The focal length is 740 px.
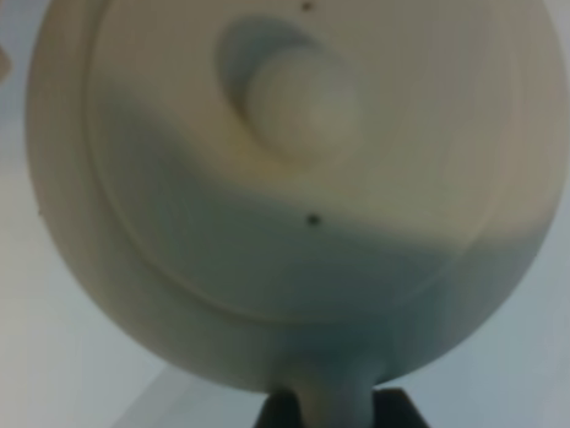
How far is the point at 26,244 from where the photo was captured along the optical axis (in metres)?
0.301

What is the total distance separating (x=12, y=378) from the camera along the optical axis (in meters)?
0.359

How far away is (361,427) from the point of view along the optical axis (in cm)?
10.1

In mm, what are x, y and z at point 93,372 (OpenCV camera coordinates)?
(-104, 87, 410)

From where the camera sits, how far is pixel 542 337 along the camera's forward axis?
45.7 centimetres

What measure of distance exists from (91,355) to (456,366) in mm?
224

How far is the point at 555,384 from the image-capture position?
0.453m

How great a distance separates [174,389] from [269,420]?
395mm

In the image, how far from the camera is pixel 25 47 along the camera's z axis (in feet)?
0.809

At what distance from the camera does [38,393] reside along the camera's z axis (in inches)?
15.20

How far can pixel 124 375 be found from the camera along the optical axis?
439 millimetres

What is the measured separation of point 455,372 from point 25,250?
28.2 cm

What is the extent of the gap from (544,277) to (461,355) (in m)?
0.071

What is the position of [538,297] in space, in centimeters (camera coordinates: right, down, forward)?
(15.8, 5.2, 46.1)

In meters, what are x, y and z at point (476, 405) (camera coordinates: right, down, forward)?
(0.119, 0.119, 0.462)

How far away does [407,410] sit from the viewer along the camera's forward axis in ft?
0.342
